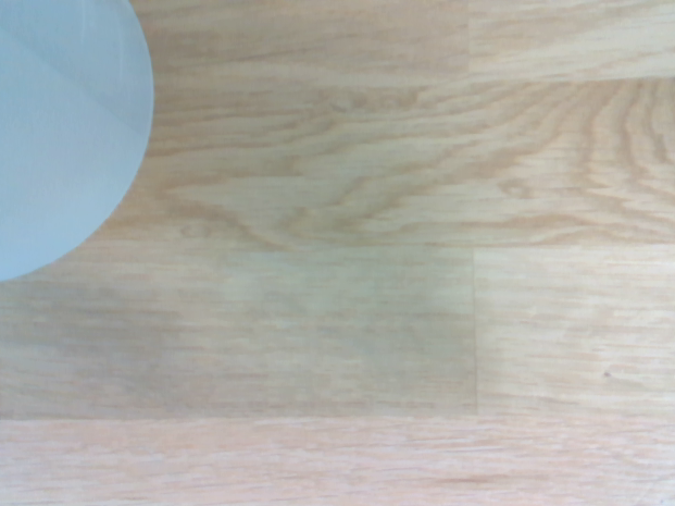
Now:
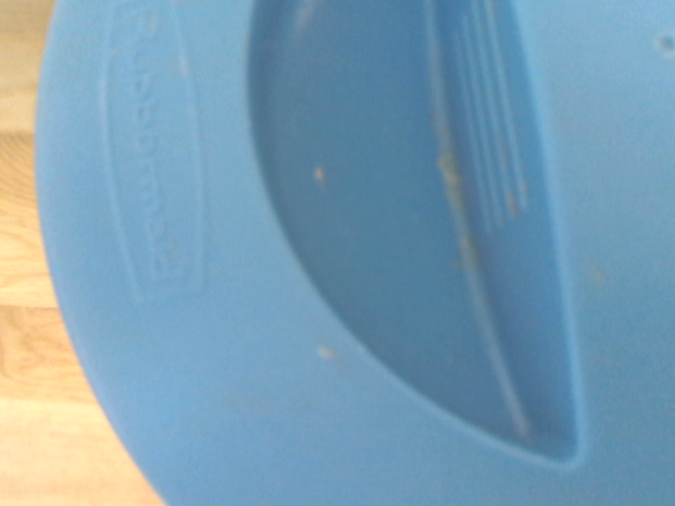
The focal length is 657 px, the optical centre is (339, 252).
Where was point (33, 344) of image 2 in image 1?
out of view
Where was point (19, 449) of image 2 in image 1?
out of view
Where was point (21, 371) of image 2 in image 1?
out of view
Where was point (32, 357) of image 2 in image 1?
out of view
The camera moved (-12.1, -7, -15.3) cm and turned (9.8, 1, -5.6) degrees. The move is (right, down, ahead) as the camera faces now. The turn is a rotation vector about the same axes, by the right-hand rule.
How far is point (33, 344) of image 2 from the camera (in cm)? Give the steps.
Match in image 1: out of view, so can't triangulate
Depth by eye ≈ 37.1 cm
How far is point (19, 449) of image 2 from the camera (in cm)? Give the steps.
Match in image 1: out of view, so can't triangulate
Depth by eye ≈ 36.0 cm
